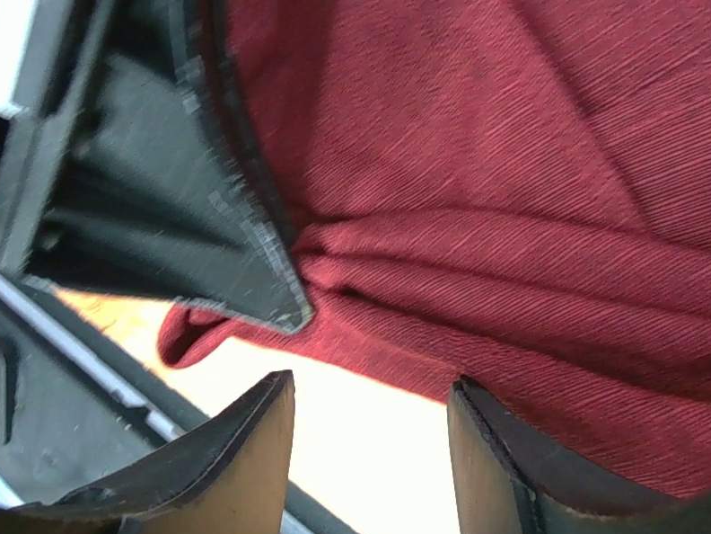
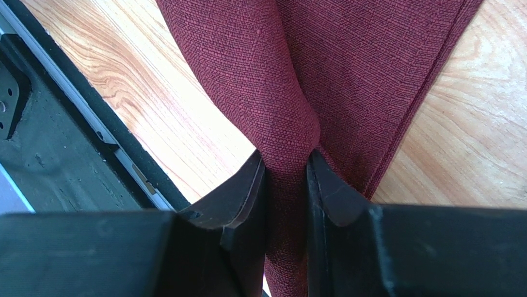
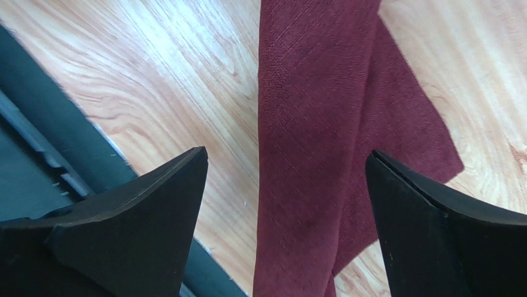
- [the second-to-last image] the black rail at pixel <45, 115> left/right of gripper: left
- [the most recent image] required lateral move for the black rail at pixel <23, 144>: left
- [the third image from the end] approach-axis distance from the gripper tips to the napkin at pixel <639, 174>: 2.6 cm
